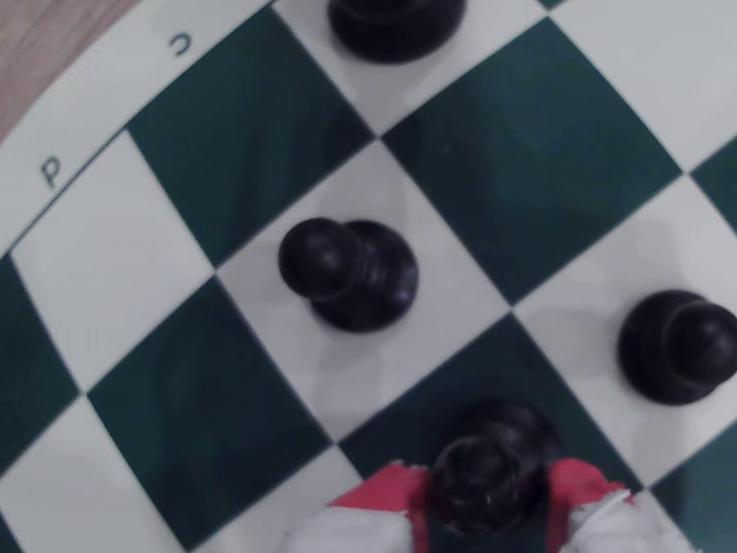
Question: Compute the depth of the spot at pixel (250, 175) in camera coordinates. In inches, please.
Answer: 5.6 in

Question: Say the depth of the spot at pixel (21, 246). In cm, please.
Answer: 15.5 cm

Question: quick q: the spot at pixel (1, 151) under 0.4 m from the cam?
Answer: Yes

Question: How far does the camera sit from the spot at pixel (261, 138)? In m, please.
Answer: 0.144 m

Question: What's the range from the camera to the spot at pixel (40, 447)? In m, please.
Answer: 0.149 m

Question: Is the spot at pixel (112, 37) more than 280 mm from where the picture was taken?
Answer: No

